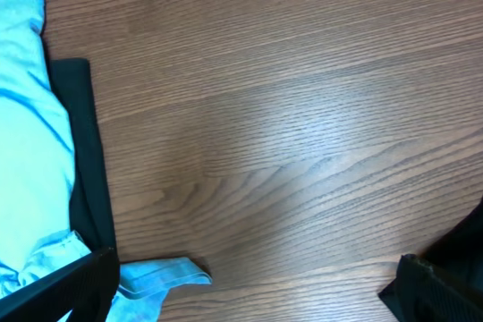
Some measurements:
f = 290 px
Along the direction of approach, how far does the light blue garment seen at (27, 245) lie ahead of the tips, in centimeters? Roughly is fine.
Approx. 16 centimeters
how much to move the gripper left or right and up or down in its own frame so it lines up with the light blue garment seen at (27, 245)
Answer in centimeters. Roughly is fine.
Left: 24 centimeters, down: 14 centimeters
